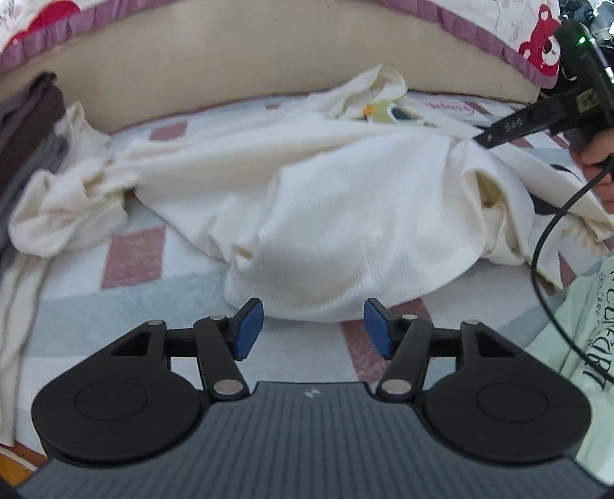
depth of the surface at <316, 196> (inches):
7.0
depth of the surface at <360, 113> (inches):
14.8
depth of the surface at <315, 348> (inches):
7.9
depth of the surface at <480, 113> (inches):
19.8
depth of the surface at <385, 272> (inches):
6.9
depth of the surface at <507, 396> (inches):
1.9
